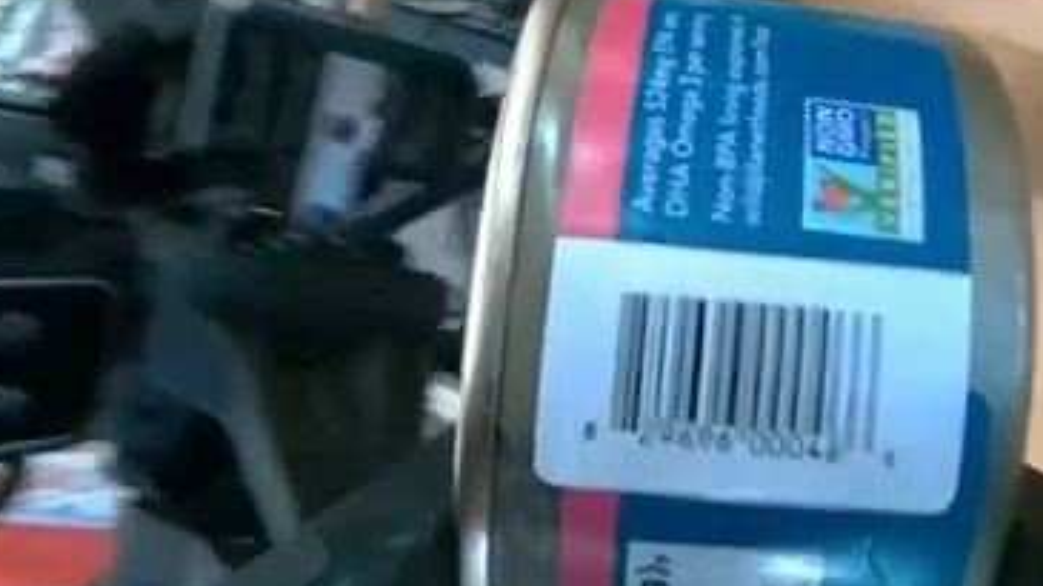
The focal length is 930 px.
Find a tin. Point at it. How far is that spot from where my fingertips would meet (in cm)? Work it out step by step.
Where the fingertips would meet: pixel (699, 450), depth ≈ 10.9 cm
Tin: pixel (750, 358), depth ≈ 7.4 cm
Ahead = object depth - fingertip depth = 7.4 - 10.9 = -3.5 cm
Right of the fingertips ≈ 0.1 cm
Down from the fingertips ≈ -1.3 cm
Distance = sqrt(ahead^2 + right^2 + down^2) = sqrt((-3.5)^2 + 0.1^2 + (-1.3)^2) = 3.7 cm
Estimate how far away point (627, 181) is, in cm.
7.7
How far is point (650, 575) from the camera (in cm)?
7.6
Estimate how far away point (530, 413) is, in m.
0.074
